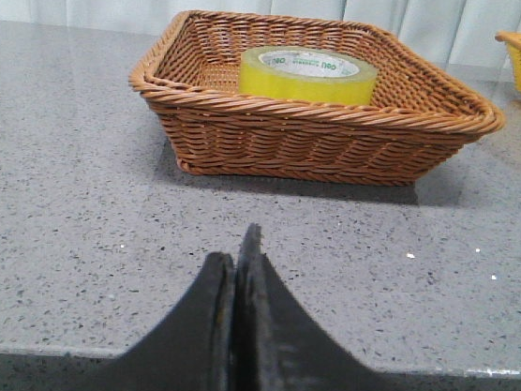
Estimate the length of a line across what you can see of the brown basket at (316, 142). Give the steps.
Real size ≈ 23.4 cm
Edge pixels: (133, 89), (497, 108)
Size in the image = sqrt((497 - 133)^2 + (108 - 89)^2) = 364 px
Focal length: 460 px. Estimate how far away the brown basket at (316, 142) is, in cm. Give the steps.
Depth = focal length * real size / size in the image = 460 * 23.4 / 364 = 29.6 cm
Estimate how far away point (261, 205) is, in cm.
29.7
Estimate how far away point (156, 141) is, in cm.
37.3
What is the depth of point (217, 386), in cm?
6.5
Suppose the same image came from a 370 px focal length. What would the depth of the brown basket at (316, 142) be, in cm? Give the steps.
Depth = focal length * real size / size in the image = 370 * 23.4 / 364 = 23.8 cm
